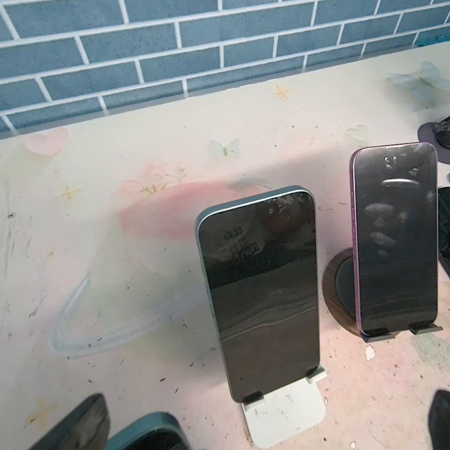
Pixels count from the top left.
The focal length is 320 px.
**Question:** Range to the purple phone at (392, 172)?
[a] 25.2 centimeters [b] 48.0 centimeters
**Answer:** a

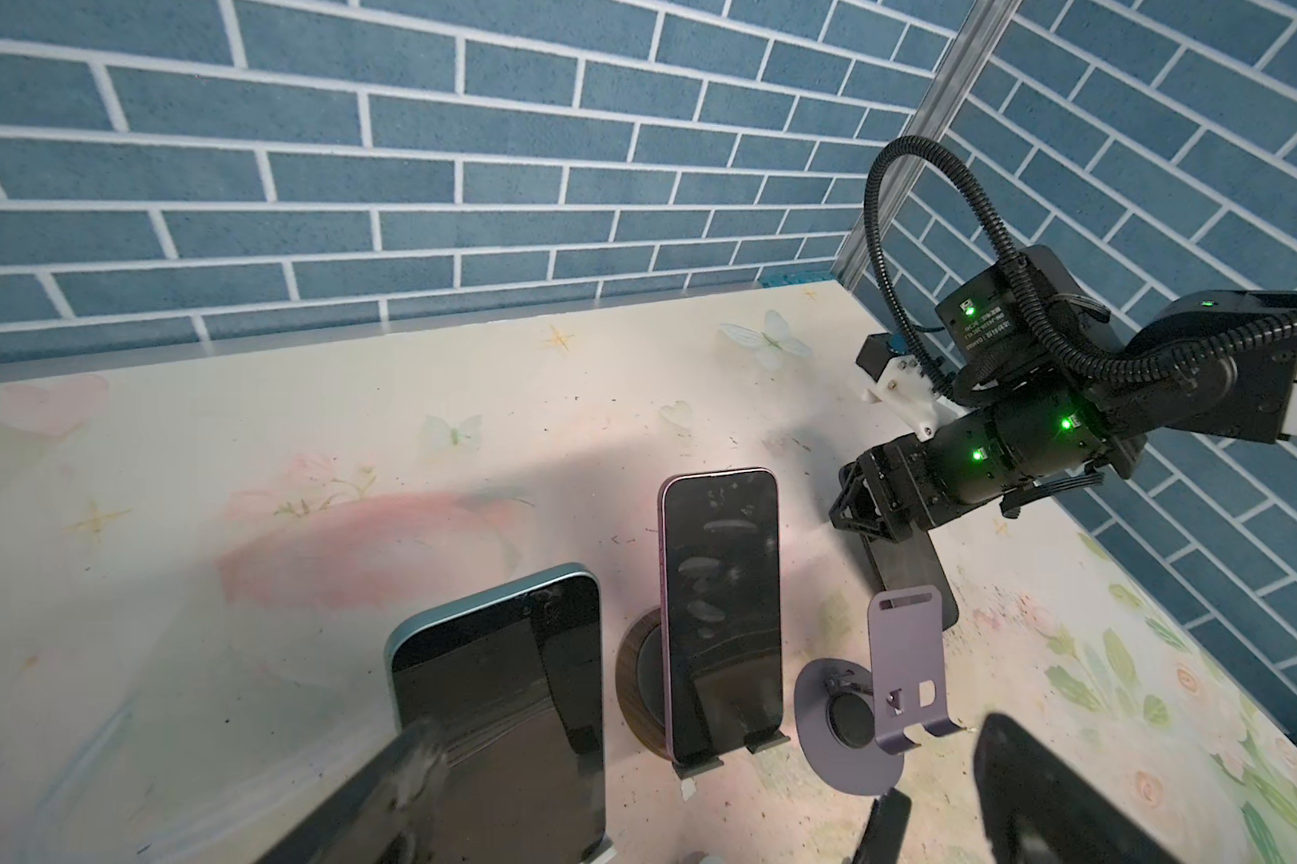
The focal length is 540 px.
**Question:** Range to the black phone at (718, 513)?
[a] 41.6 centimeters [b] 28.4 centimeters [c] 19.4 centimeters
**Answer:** b

